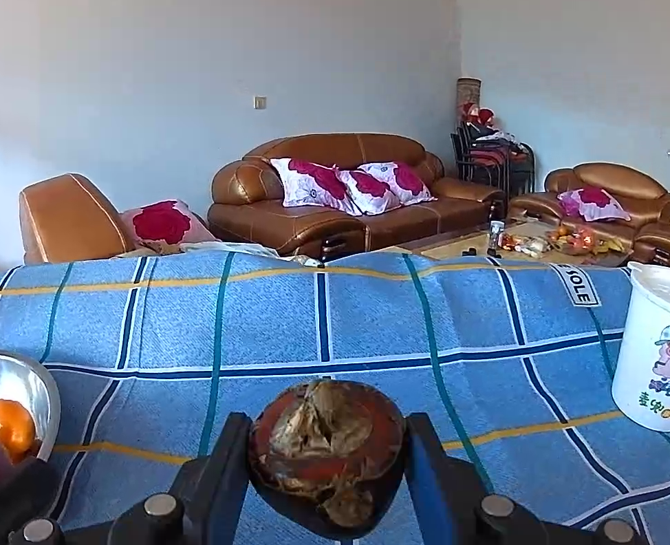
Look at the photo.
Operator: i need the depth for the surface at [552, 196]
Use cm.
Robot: 318.6 centimetres
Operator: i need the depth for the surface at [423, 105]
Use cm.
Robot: 384.6 centimetres
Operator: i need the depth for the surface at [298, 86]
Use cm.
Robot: 290.8 centimetres
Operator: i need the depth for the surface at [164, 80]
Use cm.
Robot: 226.0 centimetres
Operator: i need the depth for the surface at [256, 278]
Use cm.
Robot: 32.7 centimetres
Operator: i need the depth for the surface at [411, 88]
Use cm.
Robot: 369.0 centimetres
